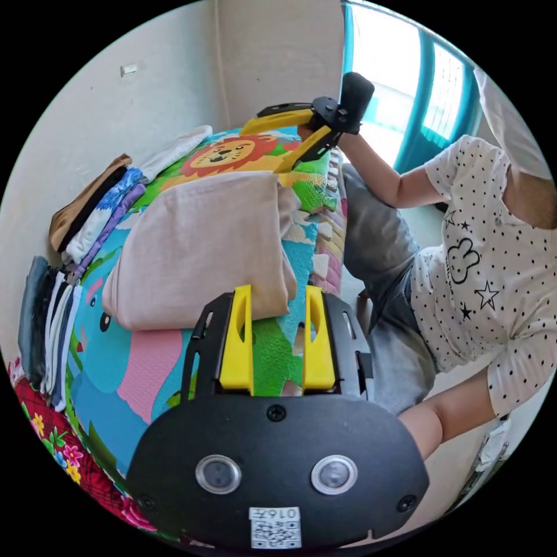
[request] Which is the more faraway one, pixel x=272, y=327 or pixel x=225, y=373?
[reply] pixel x=272, y=327
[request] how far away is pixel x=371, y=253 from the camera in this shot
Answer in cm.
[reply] approximately 42.9 cm
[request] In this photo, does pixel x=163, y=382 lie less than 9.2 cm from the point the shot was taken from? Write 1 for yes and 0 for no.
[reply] 0
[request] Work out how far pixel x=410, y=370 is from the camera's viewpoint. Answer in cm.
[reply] approximately 24.4 cm
